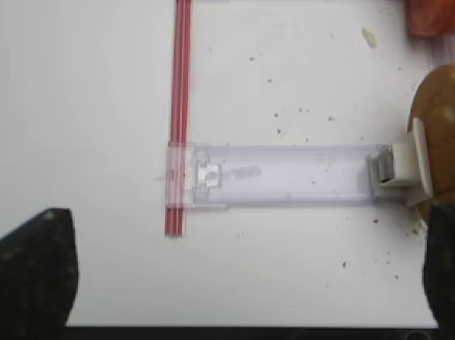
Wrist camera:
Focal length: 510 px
[request] How much more forward travel do the fingers need to be level with the red strip in m? No need to be exact. Return JSON.
[reply] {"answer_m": 0.15}
[request] Is the red strip located at the right of the gripper, in this picture? Return JSON.
[reply] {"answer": false}
